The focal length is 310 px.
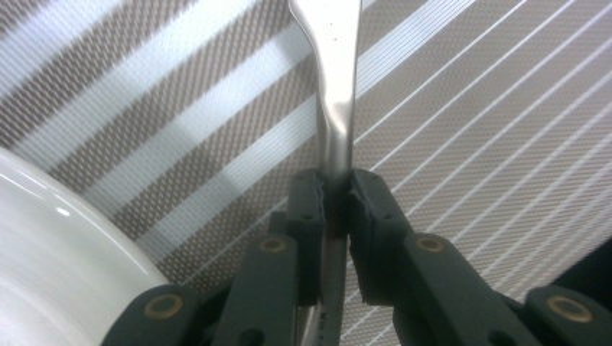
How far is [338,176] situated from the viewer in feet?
0.310

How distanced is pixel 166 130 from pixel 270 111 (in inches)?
1.44

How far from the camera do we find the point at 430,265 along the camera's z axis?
0.060m

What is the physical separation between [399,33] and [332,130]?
0.056 metres

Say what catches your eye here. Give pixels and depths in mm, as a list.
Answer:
- white plate (49, 238): 83 mm
- striped placemat (179, 87): 106 mm

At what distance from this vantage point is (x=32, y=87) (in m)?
0.097

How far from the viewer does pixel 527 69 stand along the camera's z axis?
0.439 feet

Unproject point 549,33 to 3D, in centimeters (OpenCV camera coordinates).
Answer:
(10.4, -5.9, 13.2)

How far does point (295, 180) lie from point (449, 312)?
0.053 metres

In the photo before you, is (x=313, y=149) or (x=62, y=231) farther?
(x=313, y=149)

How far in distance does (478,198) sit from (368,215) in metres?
0.094

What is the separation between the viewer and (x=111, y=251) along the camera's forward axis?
0.241ft

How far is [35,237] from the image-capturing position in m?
0.084

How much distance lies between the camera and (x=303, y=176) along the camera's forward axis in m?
0.094

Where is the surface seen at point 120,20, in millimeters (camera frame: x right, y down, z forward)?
(-58, -48, 98)

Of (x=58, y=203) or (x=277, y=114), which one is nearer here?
(x=58, y=203)

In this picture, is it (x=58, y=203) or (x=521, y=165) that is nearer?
(x=58, y=203)

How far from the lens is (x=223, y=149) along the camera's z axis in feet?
0.373
